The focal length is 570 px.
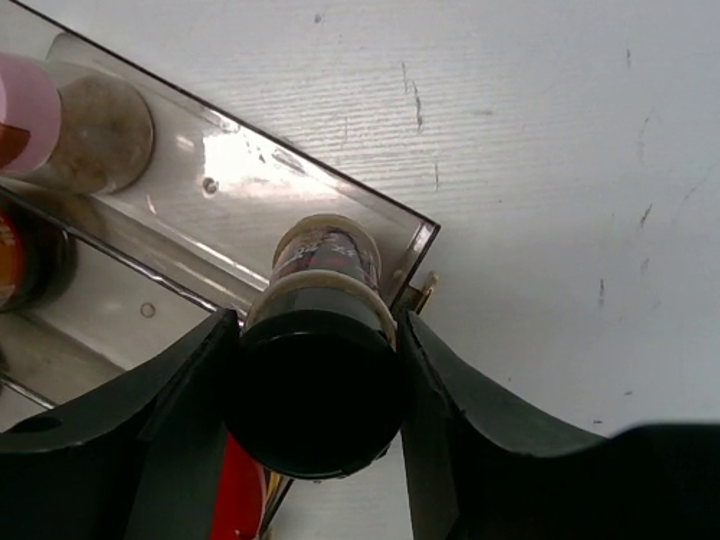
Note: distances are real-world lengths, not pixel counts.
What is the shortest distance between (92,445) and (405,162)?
24.9 cm

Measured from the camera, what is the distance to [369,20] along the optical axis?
0.282 meters

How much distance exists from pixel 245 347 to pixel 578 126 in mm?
227

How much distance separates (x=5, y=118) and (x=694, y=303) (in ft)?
1.051

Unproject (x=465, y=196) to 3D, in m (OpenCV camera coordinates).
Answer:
(0.054, -0.038, 0.292)

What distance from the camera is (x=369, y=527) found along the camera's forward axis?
0.320m

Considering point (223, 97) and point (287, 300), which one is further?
point (223, 97)

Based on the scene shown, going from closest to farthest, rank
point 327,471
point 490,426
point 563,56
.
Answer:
point 490,426 < point 327,471 < point 563,56

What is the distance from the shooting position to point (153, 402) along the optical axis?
0.084m

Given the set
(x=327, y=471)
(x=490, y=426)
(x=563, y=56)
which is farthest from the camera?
(x=563, y=56)

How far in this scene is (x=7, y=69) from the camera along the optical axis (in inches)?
7.60

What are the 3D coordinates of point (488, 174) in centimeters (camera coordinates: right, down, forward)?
(6.6, -4.9, 29.0)

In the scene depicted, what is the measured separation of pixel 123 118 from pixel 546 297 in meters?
0.230

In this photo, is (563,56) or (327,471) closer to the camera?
(327,471)

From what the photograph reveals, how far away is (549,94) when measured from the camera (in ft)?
0.927

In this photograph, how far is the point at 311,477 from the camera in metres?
0.132

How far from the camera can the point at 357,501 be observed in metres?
0.319

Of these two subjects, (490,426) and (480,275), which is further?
(480,275)

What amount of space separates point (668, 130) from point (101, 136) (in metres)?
0.273

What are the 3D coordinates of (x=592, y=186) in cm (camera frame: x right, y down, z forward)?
(11.8, -4.2, 28.8)

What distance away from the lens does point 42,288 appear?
0.285 m

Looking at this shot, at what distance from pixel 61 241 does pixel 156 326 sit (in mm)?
67

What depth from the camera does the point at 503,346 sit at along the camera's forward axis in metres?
0.301
